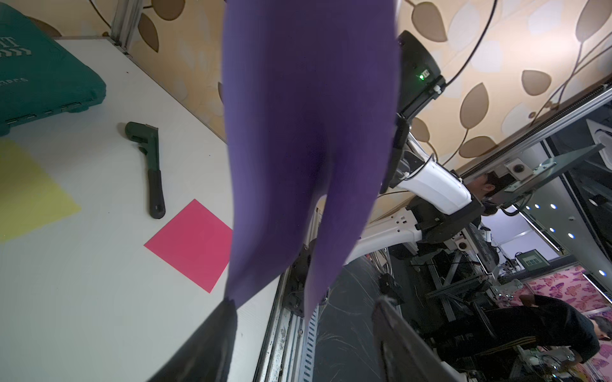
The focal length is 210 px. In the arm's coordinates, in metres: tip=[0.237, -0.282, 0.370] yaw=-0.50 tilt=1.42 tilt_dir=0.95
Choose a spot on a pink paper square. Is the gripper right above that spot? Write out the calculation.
Pink paper square: pixel (192, 243)
Spot straight below the gripper: (305, 311)
Error right in the image ≈ -0.013 m
Error up in the image ≈ 0.240 m
Image right, in the arm's axes = (cos(yaw), sin(yaw)) = (cos(-0.50), sin(-0.50)) = (0.878, -0.479)
Image up, in the arm's axes = (-sin(yaw), cos(yaw)) = (0.479, 0.878)
Move = error right * image right + error up * image up = -0.013 * (0.878, -0.479) + 0.240 * (0.479, 0.878) = (0.104, 0.217) m
Goal = tip + move = (0.237, -0.282) + (0.104, 0.217) = (0.341, -0.065) m
Distance to move = sqrt(0.104^2 + 0.217^2) = 0.241 m
Lined up (within 0.02 m)? 0.241 >= 0.02, so no
